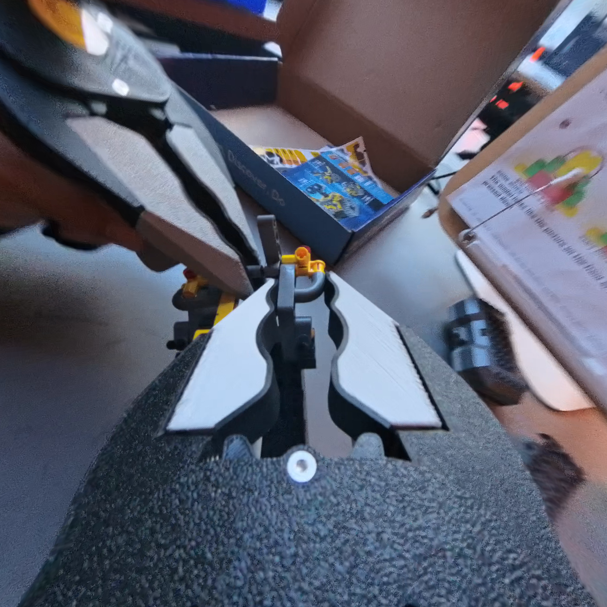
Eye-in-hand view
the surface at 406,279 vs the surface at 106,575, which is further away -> the surface at 406,279
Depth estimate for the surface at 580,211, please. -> about 22.0 centimeters
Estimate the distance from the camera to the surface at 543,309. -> about 22.8 centimeters
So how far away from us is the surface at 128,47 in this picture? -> about 12.4 centimeters
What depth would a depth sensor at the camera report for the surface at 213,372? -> about 7.7 centimeters
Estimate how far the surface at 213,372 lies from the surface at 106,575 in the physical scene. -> about 4.3 centimeters
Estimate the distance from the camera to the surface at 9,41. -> about 8.7 centimeters
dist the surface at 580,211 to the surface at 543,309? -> about 8.8 centimeters
